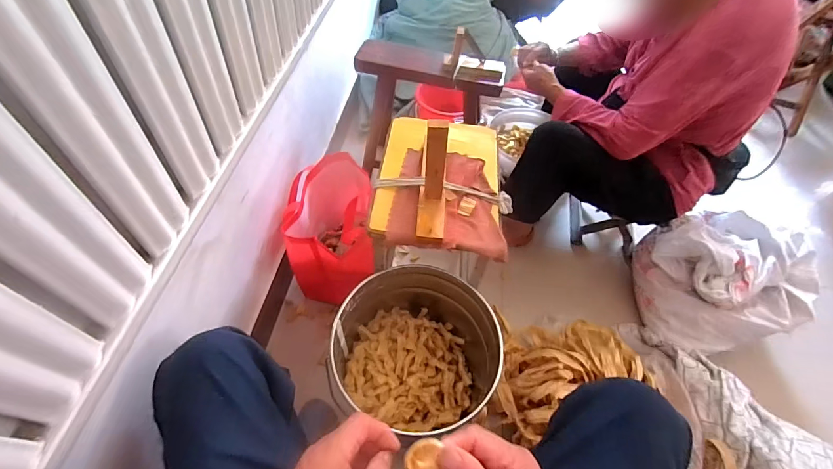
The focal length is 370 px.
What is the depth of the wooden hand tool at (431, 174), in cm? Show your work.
Edges: (439, 119), (428, 242)
Actual size across the line of sight ≈ 19.0 cm
Apparent size = sqrt((439 - 428)^2 + (242 - 119)^2) = 123 px
Distance = focal length * actual size / apparent size = 370 * 19.0 / 123 = 57.2 cm
